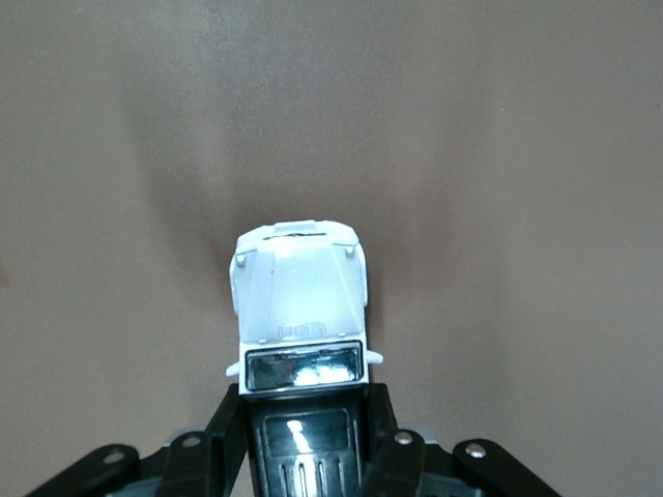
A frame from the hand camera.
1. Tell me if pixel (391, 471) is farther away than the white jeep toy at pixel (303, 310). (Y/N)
N
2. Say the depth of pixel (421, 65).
The camera is 159 mm from pixel (421, 65).
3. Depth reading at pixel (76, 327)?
The camera is 172 mm from pixel (76, 327).
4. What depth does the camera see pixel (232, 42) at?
Roughly 153 mm from the viewpoint.
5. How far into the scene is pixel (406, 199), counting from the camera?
It's roughly 170 mm from the lens.
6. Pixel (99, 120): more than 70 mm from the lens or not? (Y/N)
Y
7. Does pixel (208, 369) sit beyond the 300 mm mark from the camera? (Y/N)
N
